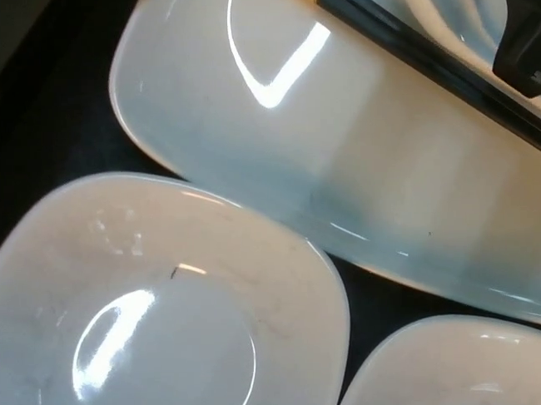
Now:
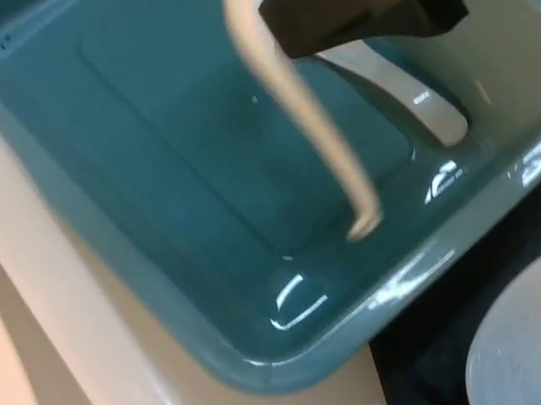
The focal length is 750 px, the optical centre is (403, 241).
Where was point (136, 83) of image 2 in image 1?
out of view
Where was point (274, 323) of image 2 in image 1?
out of view
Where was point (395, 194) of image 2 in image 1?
out of view
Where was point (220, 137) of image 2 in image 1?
out of view
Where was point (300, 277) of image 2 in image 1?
out of view
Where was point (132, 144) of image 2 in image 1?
out of view
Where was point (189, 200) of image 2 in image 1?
out of view
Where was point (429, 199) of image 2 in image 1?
out of view
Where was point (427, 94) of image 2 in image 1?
out of view
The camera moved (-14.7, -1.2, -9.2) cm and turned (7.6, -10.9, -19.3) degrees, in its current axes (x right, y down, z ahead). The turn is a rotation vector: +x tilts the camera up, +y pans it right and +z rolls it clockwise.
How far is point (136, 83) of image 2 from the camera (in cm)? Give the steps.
Match in image 1: out of view, so can't triangulate
Estimated depth ≈ 40.2 cm
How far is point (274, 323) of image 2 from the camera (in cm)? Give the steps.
Match in image 1: out of view, so can't triangulate
Estimated depth ≈ 36.7 cm
